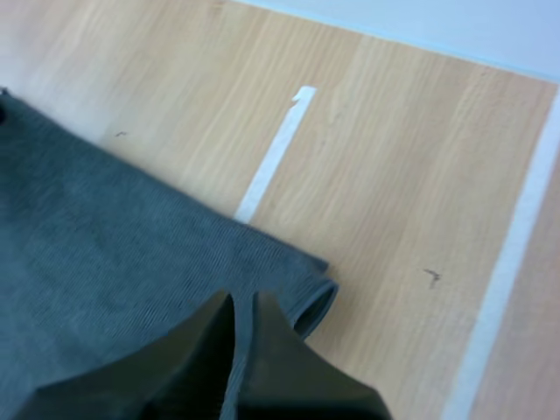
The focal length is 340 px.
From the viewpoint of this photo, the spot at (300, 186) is 24 centimeters away.
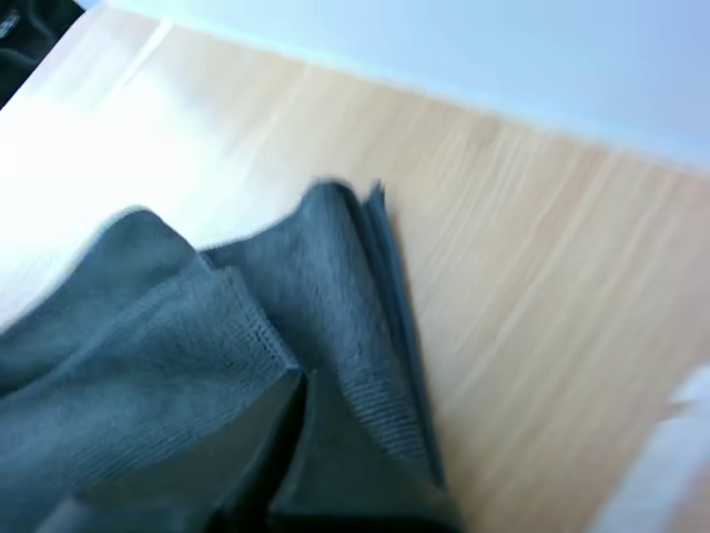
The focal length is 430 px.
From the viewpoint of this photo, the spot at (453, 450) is 13 centimeters away.
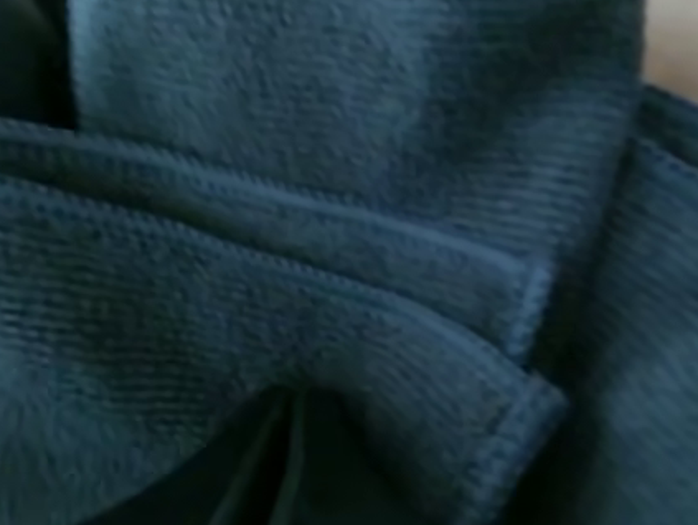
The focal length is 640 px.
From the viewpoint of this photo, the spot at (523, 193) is 10 centimeters away.
